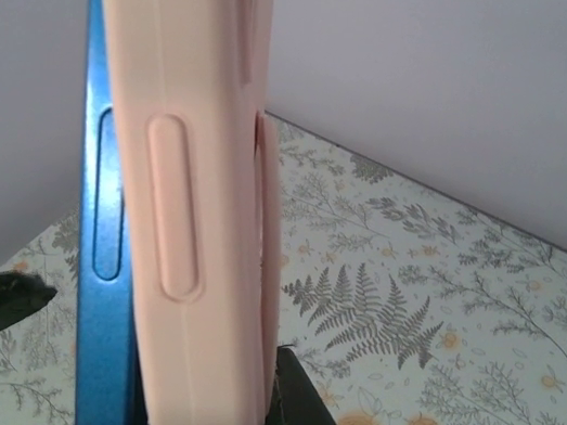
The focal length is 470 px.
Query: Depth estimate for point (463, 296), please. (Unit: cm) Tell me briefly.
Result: In this image, the depth of point (463, 296) is roughly 45.0 centimeters.
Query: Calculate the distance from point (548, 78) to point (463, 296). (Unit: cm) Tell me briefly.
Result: The vector from point (548, 78) to point (463, 296) has a length of 20.1 centimeters.
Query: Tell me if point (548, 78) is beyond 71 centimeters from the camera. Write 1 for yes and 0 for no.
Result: 0
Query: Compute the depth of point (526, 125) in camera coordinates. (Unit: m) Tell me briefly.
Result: The camera is separated from point (526, 125) by 0.406 meters.
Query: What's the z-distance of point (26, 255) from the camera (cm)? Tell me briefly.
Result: Relative to the camera, point (26, 255) sits at a depth of 58.5 centimeters.
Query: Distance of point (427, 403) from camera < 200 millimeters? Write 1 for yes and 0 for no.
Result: 0
